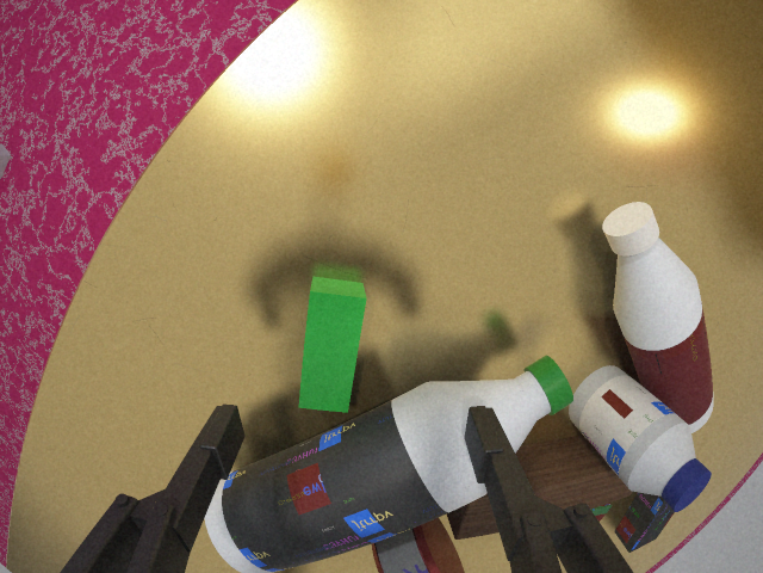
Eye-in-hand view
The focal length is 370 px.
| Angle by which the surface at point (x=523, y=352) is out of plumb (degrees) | 90 |
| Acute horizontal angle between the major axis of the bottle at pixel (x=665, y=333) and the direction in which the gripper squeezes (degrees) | 51 |
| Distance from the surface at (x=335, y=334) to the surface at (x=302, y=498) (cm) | 8 |
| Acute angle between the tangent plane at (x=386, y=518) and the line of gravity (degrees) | 84 |
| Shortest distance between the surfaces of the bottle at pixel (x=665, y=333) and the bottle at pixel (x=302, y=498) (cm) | 5 |
